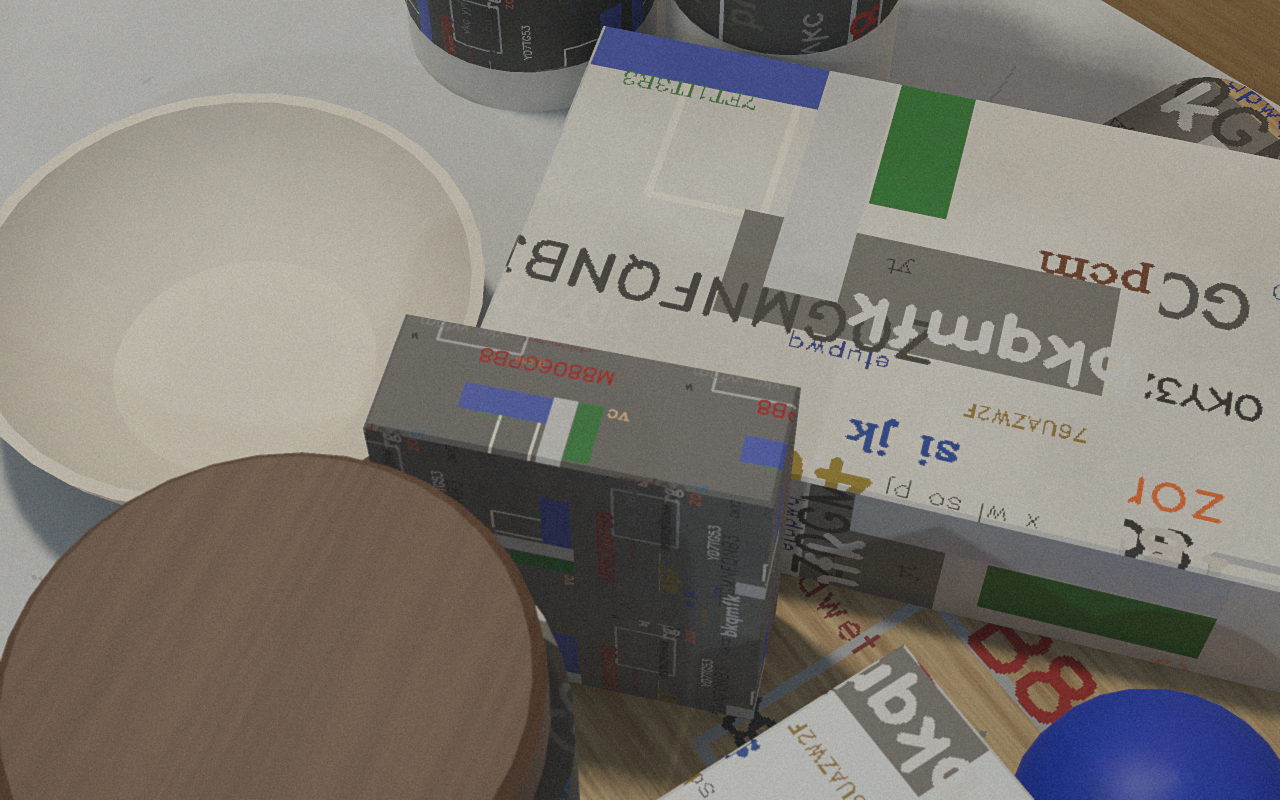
From the lens, the box near (x=609, y=497) is about 0.358 m away.
In this image, the depth of point (x=1079, y=198) is roughly 0.450 m.
Of point (x=864, y=197) and point (x=136, y=77), the one sitting further away is point (x=136, y=77).
The bowl near (x=219, y=286) lies at roughly 0.484 m from the camera.
The box near (x=609, y=497) lies at a distance from the bowl near (x=219, y=286) of about 0.166 m.
Relative to the camera, point (x=658, y=1) sits at a depth of 0.546 m.
